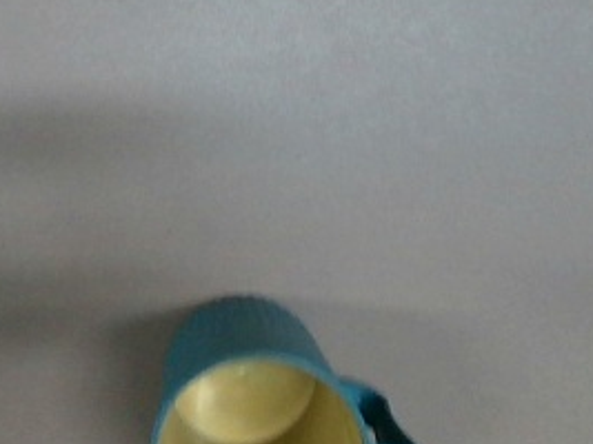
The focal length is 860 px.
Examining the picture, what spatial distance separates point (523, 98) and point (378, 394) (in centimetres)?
15.4

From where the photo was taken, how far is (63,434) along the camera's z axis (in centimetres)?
41.0

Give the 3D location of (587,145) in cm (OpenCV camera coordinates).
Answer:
(13.4, -3.7, 41.4)

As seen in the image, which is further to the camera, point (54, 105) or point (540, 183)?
point (540, 183)

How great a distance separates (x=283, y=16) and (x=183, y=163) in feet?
0.264

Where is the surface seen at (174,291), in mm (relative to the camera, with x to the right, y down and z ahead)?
(-58, 32, 403)

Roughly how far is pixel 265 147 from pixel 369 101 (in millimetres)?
52

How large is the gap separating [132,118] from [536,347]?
221 mm

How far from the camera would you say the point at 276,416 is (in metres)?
0.418

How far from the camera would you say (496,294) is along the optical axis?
42.3 centimetres

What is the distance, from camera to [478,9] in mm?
395

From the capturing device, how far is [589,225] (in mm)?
422

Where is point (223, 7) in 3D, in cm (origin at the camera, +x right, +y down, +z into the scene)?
(-3.3, -9.7, 38.0)

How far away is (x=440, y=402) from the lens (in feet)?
1.410

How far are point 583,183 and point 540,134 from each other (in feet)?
0.102

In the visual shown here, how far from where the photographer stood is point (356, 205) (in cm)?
40.6

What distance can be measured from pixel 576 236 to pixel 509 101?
0.073 m

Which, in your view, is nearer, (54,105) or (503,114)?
(54,105)

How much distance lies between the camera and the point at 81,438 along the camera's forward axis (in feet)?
1.349

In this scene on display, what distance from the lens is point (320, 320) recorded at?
0.415 metres
